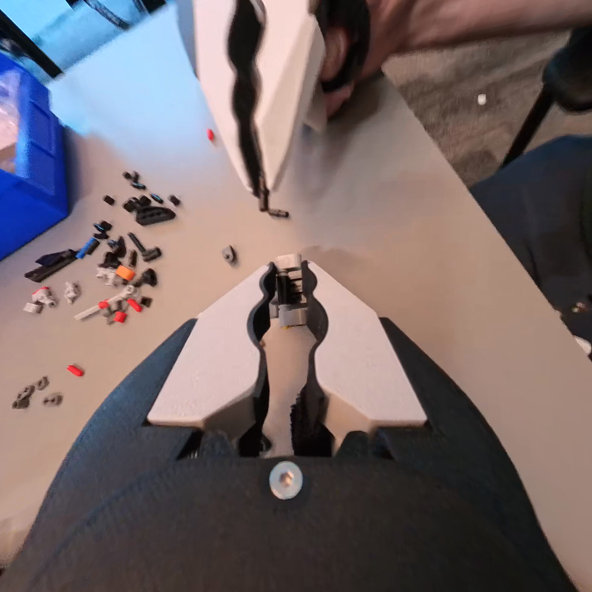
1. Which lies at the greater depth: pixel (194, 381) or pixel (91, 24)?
Pixel (91, 24).
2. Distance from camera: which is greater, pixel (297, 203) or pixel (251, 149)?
Pixel (297, 203).
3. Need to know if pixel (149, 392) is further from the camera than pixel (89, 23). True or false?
False.
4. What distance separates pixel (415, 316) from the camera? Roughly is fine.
16 cm.
